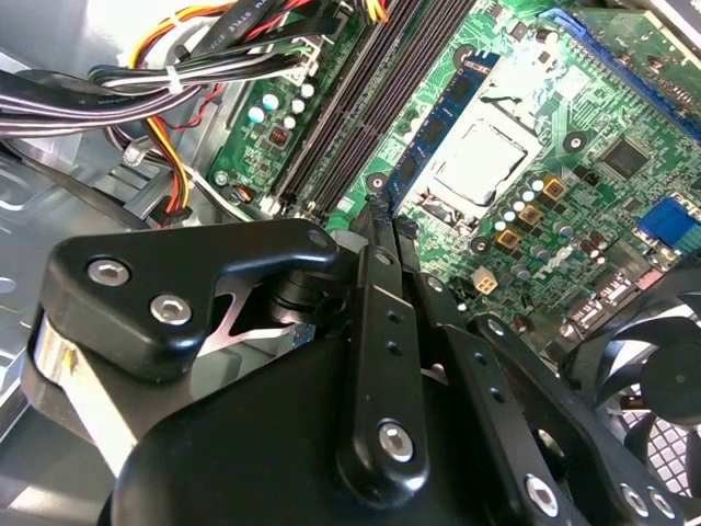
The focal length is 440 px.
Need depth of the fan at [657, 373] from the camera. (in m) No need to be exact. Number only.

0.19

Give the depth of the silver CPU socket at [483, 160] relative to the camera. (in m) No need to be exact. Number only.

0.23

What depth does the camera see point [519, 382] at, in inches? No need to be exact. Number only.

4

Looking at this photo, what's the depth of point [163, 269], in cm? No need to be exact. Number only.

8

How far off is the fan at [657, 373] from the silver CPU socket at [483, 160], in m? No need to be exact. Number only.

0.13

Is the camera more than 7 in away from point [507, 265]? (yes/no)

yes

